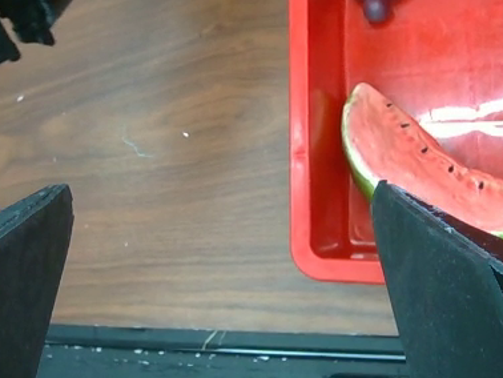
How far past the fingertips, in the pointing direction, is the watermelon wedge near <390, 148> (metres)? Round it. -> Approximately 0.13 m.
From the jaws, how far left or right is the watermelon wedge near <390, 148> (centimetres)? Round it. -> I'd say 11 cm right.
